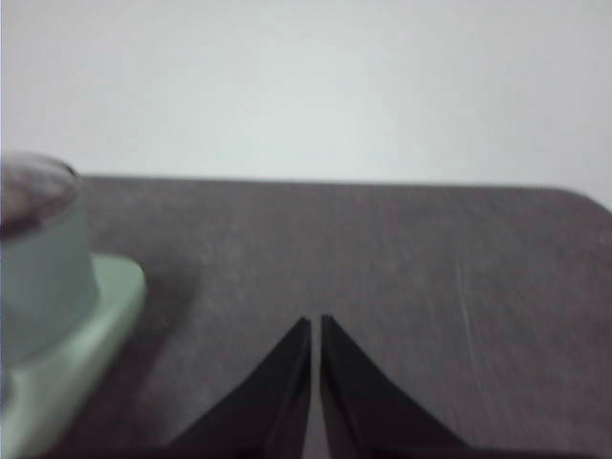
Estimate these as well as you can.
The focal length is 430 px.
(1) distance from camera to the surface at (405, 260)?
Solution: Looking through the camera, the surface at (405, 260) is about 49.3 cm away.
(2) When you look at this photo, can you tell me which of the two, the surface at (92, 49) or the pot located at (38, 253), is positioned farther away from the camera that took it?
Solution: In terms of distance to the camera, between the surface at (92, 49) and the pot located at (38, 253) the larger belongs to the surface at (92, 49).
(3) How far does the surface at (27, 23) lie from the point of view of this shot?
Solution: From where the picture was taken, the surface at (27, 23) is about 64.4 cm away.
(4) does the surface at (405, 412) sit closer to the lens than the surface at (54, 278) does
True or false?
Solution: True.
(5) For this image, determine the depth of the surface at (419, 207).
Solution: The image puts the surface at (419, 207) at a depth of 64.3 cm.
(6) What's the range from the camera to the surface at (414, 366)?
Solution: The surface at (414, 366) appears at a camera distance of 34.1 cm.
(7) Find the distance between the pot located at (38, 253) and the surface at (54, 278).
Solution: The straight-line distance between the pot located at (38, 253) and the surface at (54, 278) is 2.1 cm.
